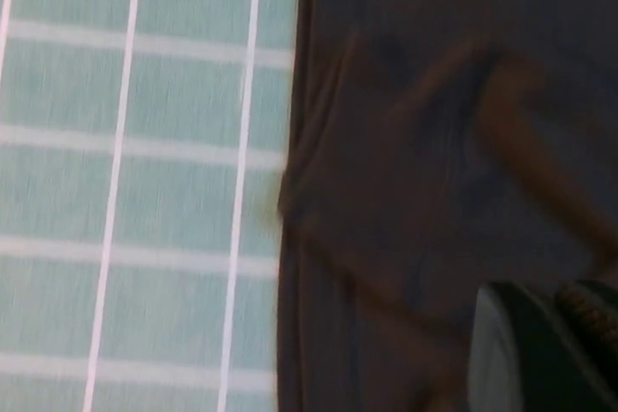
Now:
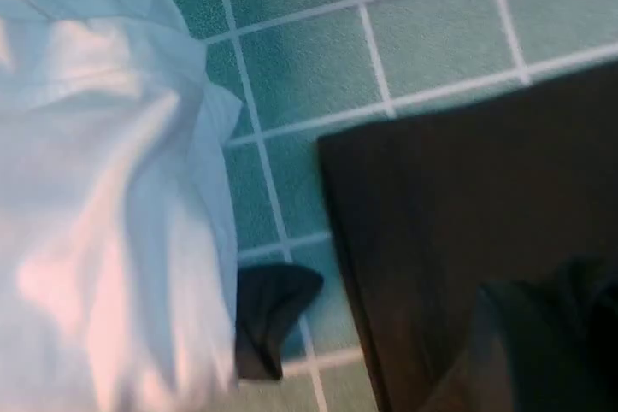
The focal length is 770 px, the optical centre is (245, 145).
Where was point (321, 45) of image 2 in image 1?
out of view
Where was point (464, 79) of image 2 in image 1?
out of view
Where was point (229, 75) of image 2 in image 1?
out of view
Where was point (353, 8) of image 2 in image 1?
out of view
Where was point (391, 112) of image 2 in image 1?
out of view
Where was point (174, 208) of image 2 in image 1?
out of view
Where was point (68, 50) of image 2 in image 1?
out of view
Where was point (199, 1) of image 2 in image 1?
out of view
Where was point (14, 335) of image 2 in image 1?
out of view
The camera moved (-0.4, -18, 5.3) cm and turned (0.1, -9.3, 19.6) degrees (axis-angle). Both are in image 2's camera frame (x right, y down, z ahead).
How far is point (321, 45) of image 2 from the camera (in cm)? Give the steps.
Same point in image 1: out of view, so can't triangulate
Depth by eye ~ 27.7 cm
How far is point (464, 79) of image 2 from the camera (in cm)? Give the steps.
Same point in image 1: out of view, so can't triangulate
Depth by eye ~ 26.9 cm
